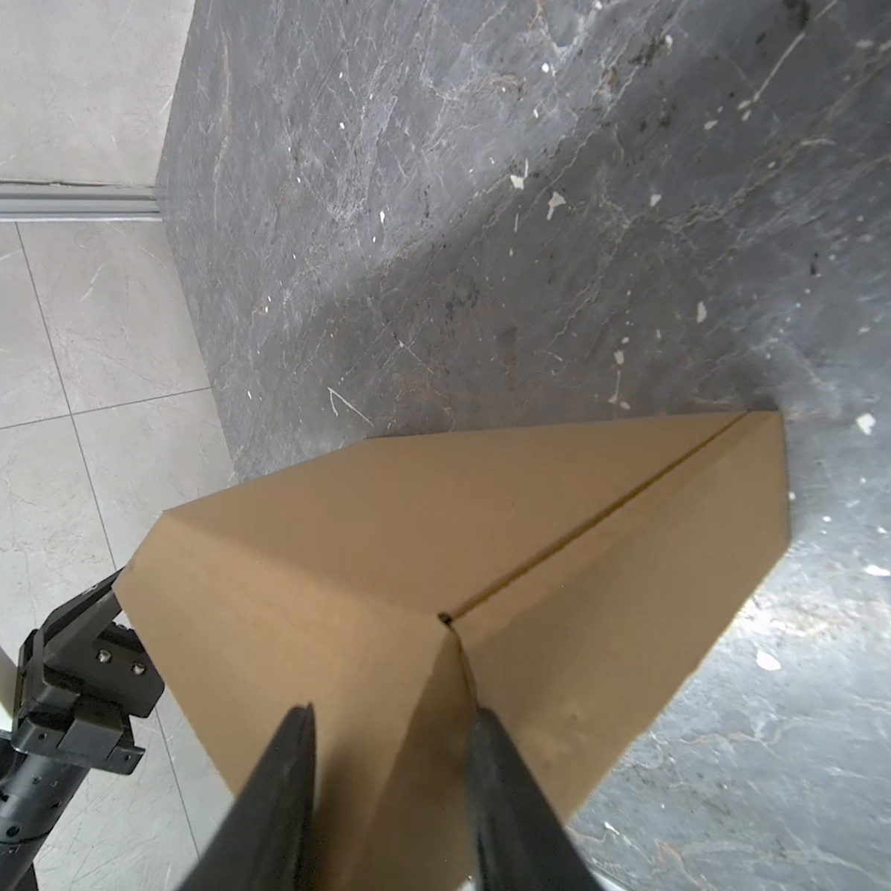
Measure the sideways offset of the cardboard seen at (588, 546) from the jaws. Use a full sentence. The TCP must translate sideways to align with the cardboard seen at (588, 546), by 44 mm right.
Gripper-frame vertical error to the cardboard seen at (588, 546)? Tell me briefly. Go 21 mm up.
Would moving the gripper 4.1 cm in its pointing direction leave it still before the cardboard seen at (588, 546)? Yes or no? no
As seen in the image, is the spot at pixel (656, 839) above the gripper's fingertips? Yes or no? No.
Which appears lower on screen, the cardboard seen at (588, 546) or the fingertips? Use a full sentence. In the image, the fingertips appear lower than the cardboard seen at (588, 546).
